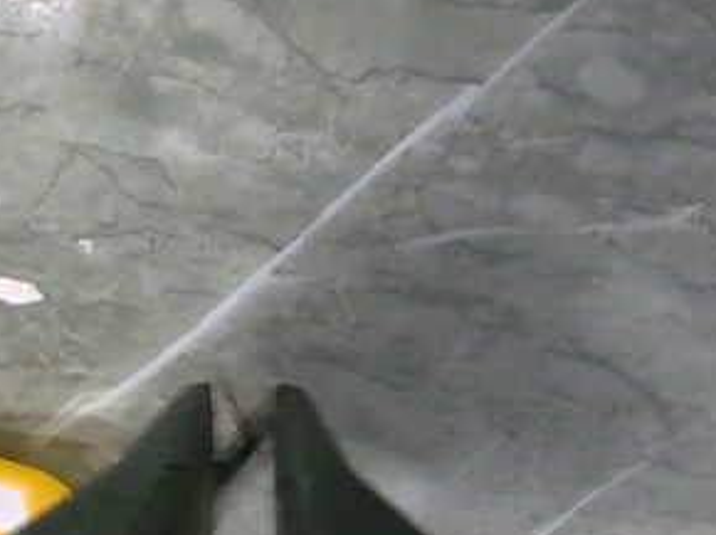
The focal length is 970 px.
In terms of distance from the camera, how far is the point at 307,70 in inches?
5.56

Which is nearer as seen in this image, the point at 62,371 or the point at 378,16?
the point at 378,16

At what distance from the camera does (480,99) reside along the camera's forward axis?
0.14 meters

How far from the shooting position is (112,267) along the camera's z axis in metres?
0.15

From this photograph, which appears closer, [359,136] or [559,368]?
[359,136]

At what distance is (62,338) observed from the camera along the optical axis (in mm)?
161

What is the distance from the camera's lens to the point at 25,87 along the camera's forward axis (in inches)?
5.52

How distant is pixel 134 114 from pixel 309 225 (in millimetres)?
32

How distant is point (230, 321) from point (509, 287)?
46 mm

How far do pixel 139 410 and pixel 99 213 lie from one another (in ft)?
0.13

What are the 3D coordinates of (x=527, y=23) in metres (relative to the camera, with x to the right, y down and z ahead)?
(0.023, -0.034, 0.140)

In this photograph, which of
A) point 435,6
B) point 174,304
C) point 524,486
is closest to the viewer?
point 435,6

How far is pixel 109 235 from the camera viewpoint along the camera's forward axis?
0.15m

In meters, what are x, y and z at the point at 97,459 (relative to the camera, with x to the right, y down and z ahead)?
(-0.048, 0.035, 0.174)

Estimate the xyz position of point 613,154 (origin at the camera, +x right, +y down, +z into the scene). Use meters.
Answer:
(0.038, -0.017, 0.150)

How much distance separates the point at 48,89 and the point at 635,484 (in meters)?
0.12

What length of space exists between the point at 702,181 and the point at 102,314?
9.7 cm

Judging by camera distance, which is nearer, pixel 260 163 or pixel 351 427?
pixel 260 163

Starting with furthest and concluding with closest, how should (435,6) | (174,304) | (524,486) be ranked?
1. (524,486)
2. (174,304)
3. (435,6)

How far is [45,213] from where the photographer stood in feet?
0.49

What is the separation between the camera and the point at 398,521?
94 millimetres

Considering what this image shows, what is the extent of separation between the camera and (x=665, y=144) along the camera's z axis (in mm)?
150

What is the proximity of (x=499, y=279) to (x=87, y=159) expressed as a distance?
0.223 ft
